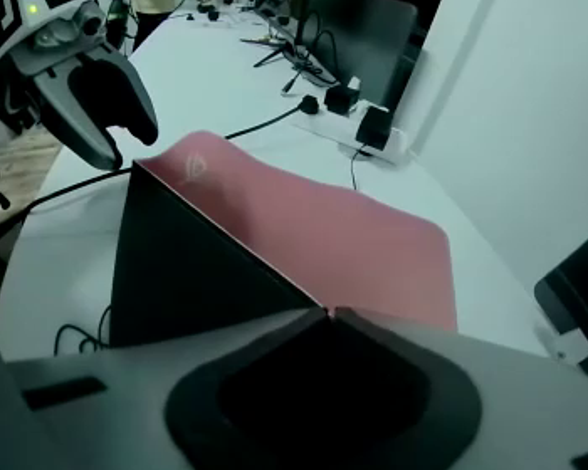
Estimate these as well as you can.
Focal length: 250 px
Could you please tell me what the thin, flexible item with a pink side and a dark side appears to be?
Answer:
A mat
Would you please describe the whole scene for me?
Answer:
A gripper is holding the edge of a thin, flexible mat that is folded over on a white table, showing a pink side and a dark side. Another robot gripper is at the upper left. Cables, a power strip with plugs and a dark screen are further back, beside a pale wall.
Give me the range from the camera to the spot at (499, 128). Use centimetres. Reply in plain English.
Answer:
The camera is 31.6 cm from the spot at (499, 128).
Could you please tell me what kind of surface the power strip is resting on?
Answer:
A white tabletop
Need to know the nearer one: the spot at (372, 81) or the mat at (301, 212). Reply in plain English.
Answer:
The mat at (301, 212) is nearer.
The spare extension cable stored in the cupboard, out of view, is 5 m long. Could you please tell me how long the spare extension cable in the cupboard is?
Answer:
5 m
